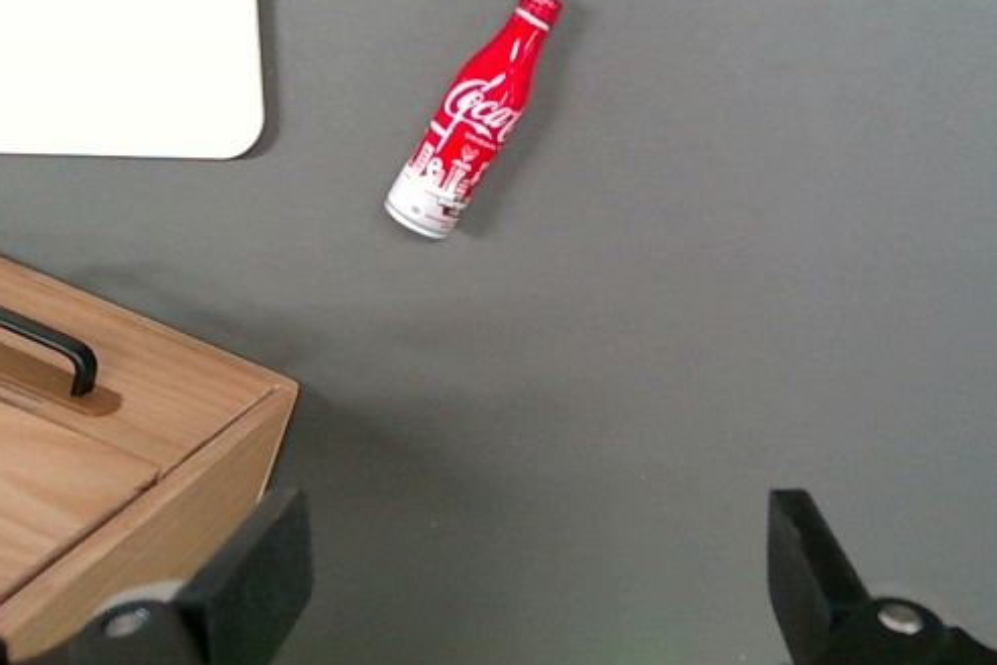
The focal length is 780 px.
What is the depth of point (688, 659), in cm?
65.3
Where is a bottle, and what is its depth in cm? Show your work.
Position in the image: (482, 104)
Edge pixels: (448, 93), (511, 129)
Size in pixels = √((511 − 448)² + (129 − 93)²) = 73 px
Actual size ≈ 4.9 cm
Distance from the camera = focal length × actual size / size in pixels = 780 × 4.9 / 73 = 52.4 cm
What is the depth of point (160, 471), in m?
0.458
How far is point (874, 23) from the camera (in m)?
0.545
